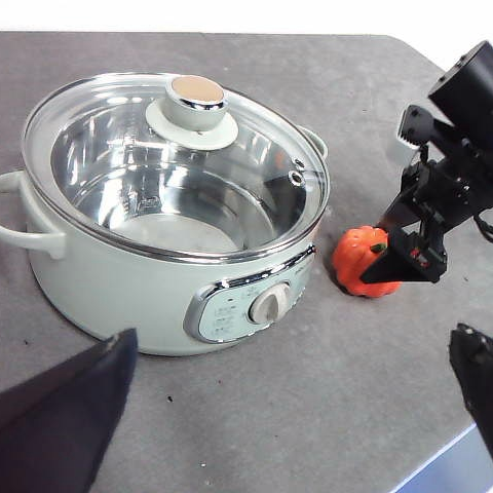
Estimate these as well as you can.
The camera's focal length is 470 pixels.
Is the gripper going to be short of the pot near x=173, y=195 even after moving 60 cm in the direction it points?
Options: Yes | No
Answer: No
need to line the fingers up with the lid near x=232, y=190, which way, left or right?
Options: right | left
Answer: left
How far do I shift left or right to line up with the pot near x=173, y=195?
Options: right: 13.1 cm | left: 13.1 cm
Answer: left: 13.1 cm
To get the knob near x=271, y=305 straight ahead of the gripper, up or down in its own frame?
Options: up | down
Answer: down
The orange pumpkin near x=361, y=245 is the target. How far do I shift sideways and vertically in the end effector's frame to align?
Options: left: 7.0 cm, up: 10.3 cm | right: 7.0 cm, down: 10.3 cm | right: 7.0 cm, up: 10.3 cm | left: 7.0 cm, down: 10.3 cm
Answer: right: 7.0 cm, down: 10.3 cm
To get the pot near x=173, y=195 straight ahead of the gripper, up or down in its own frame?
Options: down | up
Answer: down
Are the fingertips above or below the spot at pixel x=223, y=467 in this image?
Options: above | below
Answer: above
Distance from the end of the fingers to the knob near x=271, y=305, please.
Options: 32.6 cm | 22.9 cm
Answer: 22.9 cm
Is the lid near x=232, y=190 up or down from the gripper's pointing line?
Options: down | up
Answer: down
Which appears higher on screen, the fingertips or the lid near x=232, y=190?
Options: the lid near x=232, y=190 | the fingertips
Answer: the lid near x=232, y=190
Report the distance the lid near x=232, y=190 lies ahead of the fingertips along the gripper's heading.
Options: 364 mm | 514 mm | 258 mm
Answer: 364 mm
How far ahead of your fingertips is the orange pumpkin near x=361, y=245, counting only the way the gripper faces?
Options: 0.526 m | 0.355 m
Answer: 0.355 m
